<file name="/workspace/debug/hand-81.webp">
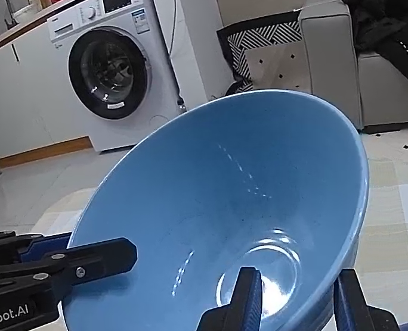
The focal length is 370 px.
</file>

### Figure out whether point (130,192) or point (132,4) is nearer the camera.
point (130,192)

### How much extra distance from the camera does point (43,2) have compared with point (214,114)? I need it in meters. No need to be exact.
2.3

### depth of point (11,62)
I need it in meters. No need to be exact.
2.3

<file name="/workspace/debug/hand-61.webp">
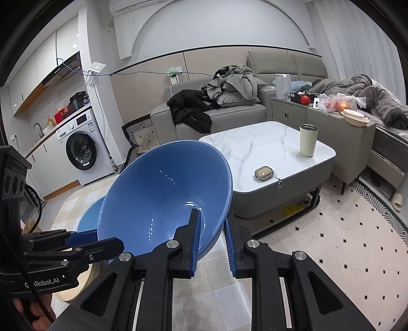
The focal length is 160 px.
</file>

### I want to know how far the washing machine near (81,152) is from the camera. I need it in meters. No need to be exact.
1.6

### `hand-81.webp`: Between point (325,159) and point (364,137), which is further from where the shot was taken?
point (364,137)

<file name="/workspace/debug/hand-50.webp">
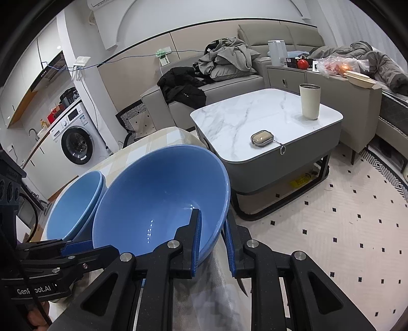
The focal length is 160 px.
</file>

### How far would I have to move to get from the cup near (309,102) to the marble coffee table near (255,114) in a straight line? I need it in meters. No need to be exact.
0.3

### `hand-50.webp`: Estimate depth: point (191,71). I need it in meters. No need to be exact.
1.5

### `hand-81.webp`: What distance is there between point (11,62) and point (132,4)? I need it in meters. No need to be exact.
1.1

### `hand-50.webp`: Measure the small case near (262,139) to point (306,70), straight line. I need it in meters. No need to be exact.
0.8

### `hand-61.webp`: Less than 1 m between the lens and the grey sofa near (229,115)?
No

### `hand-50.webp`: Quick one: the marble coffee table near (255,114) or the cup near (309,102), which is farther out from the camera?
marble coffee table

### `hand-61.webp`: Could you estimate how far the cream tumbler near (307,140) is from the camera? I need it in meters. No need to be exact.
0.6

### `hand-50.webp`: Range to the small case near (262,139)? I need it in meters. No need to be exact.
0.5

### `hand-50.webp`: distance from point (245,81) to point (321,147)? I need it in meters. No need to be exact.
1.3

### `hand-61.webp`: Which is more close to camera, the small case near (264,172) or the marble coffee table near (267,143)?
small case

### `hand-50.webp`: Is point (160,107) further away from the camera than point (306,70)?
Yes

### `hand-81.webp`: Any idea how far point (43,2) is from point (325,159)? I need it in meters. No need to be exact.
3.0

